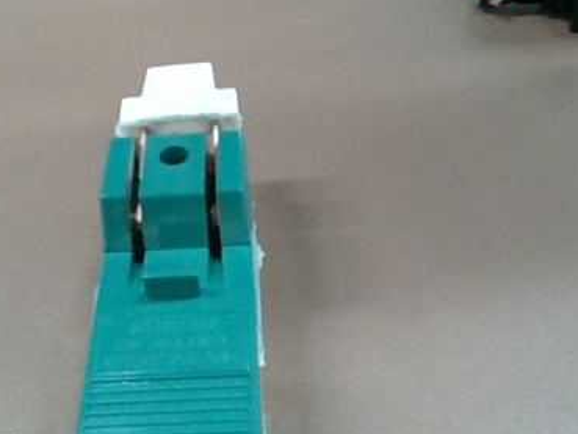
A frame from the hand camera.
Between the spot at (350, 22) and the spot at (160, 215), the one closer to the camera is the spot at (160, 215).
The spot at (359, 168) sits 9.6 in from the camera.
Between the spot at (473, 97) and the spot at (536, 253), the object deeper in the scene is the spot at (473, 97).
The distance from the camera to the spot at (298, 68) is 11.7 in.
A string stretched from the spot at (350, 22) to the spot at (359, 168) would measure 4.6 in.
